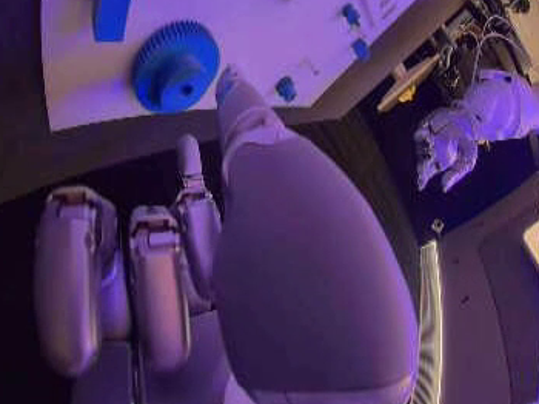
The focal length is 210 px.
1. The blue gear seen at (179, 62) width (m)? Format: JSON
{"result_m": 0.056}
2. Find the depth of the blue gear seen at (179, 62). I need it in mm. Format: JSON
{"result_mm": 112}
